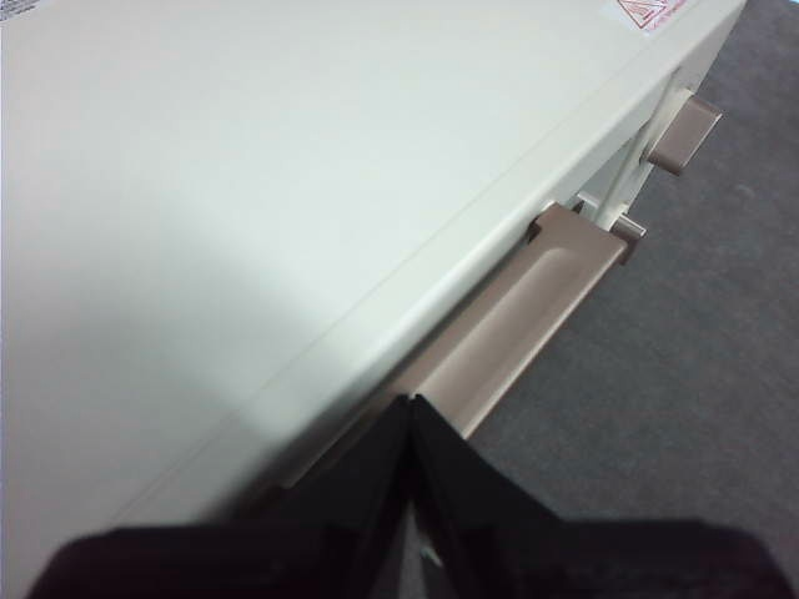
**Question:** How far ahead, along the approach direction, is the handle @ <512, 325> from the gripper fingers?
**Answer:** 3.8 cm ahead.

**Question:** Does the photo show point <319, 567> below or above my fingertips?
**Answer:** In the photo, point <319, 567> is below the fingertips.

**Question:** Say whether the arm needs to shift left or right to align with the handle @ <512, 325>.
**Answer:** Confirmed: right.

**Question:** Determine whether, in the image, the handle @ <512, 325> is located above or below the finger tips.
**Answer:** The handle @ <512, 325> appears above the finger tips in the image.

